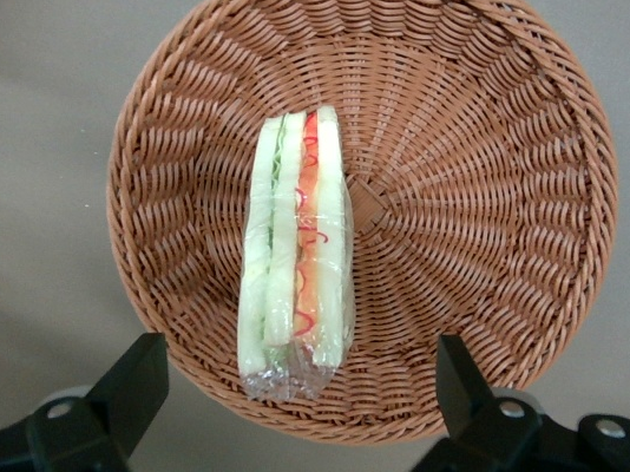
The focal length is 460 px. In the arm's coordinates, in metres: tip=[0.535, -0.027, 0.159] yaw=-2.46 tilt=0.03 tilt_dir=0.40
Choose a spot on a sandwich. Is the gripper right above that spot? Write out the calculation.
Sandwich: pixel (295, 260)
Going straight down, the gripper lands at: (315, 292)
Offset right in the picture ≈ -0.011 m
Offset up in the picture ≈ 0.012 m
Picture right, in the arm's axes = (cos(yaw), sin(yaw)) = (cos(-2.46), sin(-2.46)) = (-0.777, -0.630)
Picture up, in the arm's axes = (-sin(yaw), cos(yaw)) = (0.630, -0.777)
Move = offset right * picture right + offset up * picture up = -0.011 * (-0.777, -0.630) + 0.012 * (0.630, -0.777) = (0.016, -0.002) m
Target = tip + move = (0.535, -0.027) + (0.016, -0.002) = (0.551, -0.029) m
Length of the move = sqrt(0.016^2 + (-0.002)^2) = 0.016 m
Lined up (within 0.02 m)? 0.016 < 0.02, so yes
